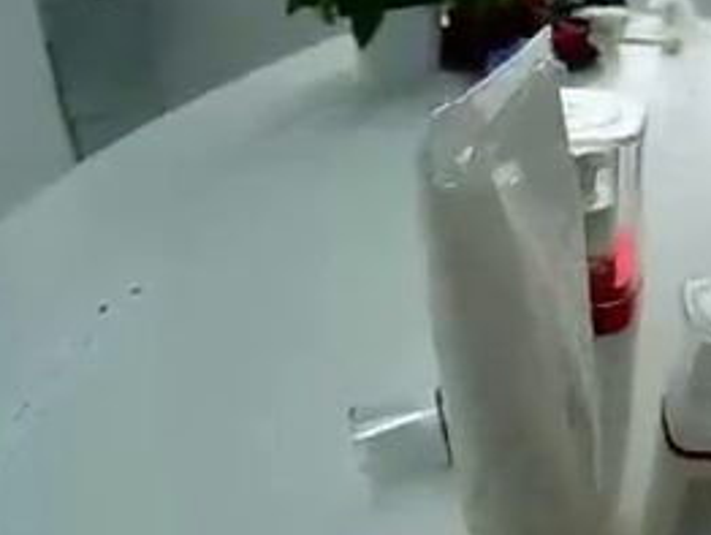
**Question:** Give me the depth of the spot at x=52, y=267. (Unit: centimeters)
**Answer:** ~58.1 cm

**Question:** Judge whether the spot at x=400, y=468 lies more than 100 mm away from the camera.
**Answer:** yes

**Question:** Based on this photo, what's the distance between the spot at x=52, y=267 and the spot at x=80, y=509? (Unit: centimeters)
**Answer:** ~38.2 cm

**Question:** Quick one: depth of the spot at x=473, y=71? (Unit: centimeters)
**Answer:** ~88.7 cm

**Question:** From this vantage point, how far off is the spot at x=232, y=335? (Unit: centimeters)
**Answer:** ~37.7 cm

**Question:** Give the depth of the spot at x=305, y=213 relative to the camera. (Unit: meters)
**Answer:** ~0.520 m

